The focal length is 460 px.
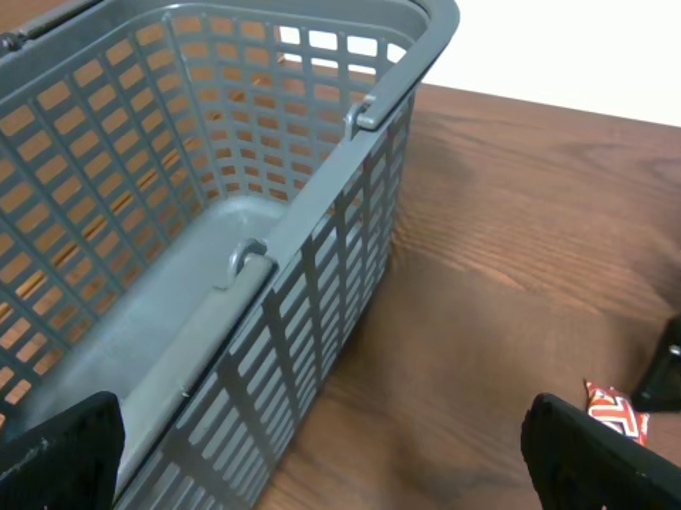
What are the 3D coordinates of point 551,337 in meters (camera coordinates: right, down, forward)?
(0.199, 0.079, 0.444)

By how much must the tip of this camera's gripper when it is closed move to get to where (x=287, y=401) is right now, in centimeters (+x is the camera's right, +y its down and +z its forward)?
(-3.1, 6.5, 21.4)

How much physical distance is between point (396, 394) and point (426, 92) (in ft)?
1.662

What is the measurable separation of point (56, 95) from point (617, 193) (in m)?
0.595

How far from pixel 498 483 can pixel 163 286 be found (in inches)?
14.17

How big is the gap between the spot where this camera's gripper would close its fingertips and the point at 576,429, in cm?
4.8

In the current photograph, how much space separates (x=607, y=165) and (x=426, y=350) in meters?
0.360

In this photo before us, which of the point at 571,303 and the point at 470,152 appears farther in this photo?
the point at 470,152

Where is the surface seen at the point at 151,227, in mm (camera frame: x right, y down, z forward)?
(-196, -29, 467)

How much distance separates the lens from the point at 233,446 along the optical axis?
0.243m

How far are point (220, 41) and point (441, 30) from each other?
0.748ft

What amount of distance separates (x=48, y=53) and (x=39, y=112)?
4.5 centimetres

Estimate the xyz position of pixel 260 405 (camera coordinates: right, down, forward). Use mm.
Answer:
(-45, 85, 257)

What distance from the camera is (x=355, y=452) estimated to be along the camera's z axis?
15.27 inches

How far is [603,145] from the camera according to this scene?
61.9 cm

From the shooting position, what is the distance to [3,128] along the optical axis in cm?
32.0

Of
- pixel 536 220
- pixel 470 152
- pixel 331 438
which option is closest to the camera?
pixel 331 438

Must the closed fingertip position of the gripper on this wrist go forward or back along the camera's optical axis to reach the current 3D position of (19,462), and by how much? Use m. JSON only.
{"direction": "back", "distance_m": 0.031}

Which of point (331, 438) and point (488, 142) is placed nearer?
point (331, 438)

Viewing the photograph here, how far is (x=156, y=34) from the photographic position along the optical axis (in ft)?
1.337

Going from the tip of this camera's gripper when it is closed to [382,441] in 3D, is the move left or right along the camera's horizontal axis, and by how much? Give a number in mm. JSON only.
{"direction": "right", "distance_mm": 40}

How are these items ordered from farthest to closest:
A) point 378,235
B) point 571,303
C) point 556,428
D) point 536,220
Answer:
point 536,220 → point 571,303 → point 378,235 → point 556,428

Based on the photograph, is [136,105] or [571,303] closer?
[136,105]

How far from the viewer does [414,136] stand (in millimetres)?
665

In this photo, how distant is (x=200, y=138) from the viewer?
0.486m

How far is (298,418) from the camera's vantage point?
1.178 feet

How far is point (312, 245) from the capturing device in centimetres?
23.8
